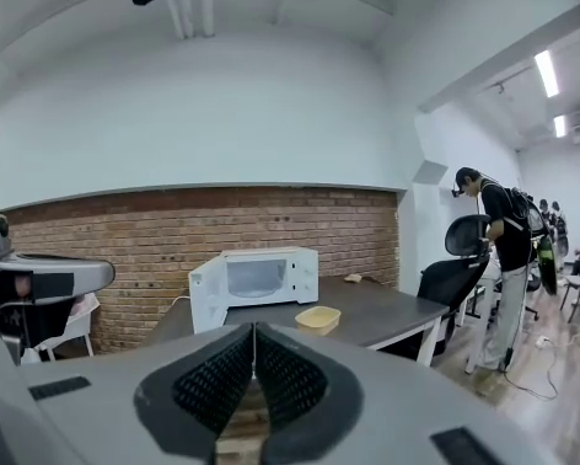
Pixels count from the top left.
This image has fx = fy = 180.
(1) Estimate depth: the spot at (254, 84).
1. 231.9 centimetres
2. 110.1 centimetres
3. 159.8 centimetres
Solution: 2.
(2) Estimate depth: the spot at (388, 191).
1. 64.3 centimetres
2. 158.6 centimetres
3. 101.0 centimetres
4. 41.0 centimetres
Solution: 2.
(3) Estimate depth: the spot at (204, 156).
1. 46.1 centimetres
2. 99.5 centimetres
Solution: 2.
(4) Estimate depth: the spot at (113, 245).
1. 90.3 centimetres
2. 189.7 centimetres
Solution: 1.
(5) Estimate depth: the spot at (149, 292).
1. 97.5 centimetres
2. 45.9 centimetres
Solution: 1.
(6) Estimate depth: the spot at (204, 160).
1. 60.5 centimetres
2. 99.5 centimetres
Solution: 2.
